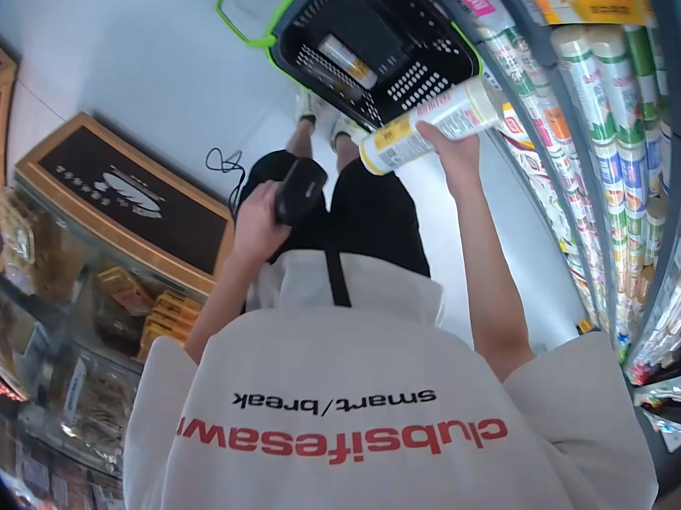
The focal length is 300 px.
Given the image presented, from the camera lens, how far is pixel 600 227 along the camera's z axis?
27.21 inches

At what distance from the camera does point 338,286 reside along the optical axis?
44.1 centimetres

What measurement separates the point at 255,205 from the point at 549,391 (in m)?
0.441

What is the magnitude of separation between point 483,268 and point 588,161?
45.8 cm

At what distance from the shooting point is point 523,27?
0.313 m

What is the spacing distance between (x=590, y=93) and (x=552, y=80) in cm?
8.7

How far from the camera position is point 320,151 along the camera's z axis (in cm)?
105.0

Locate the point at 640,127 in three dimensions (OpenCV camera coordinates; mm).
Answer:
(538, -229, 291)

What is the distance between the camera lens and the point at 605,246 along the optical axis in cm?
74.7

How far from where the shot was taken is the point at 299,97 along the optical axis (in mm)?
986

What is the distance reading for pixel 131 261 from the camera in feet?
2.651

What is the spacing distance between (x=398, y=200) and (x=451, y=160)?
0.947ft

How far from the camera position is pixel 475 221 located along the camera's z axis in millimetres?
382

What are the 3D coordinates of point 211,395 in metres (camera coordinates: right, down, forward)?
(-0.109, 0.115, 0.208)

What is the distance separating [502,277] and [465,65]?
64.5 centimetres

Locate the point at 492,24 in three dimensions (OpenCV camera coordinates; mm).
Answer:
(301, -486, 421)

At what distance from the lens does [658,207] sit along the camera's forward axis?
16.11 inches

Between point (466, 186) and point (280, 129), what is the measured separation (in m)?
0.860
